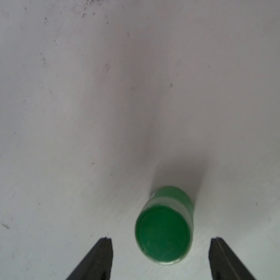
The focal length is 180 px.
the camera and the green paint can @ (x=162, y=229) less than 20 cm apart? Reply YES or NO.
YES
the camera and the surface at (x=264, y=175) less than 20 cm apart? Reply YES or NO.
YES
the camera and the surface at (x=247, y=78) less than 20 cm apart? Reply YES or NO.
YES
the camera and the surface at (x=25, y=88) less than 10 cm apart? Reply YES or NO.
NO
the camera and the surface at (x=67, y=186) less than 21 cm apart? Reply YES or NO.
YES
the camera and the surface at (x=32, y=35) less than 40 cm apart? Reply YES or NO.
YES
